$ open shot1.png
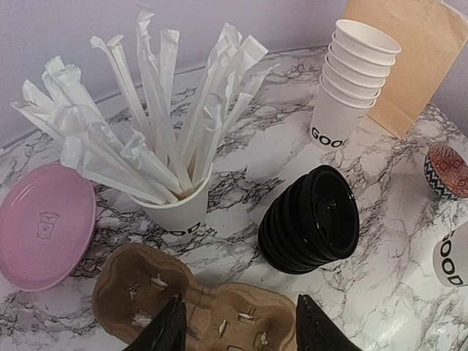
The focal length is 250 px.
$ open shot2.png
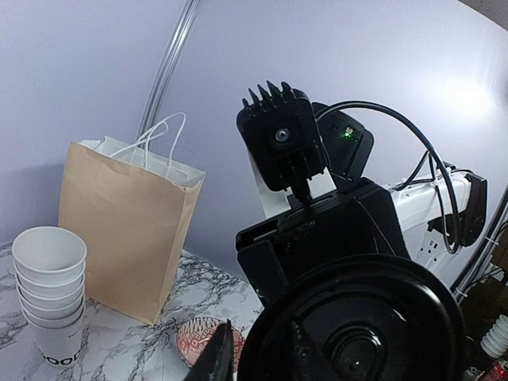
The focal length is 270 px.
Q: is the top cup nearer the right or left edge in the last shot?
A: Left
